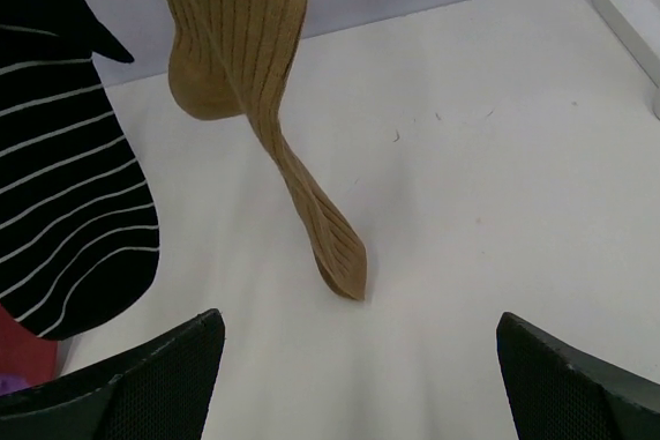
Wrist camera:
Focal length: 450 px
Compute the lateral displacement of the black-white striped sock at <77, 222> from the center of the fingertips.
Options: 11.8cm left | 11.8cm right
11.8cm left
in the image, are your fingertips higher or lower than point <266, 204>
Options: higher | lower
lower
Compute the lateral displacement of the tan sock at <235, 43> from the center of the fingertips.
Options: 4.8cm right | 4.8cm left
4.8cm left
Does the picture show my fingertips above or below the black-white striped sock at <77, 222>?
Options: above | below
below
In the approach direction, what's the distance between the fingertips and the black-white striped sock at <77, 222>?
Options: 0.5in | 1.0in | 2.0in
2.0in
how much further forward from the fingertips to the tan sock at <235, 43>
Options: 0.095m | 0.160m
0.095m
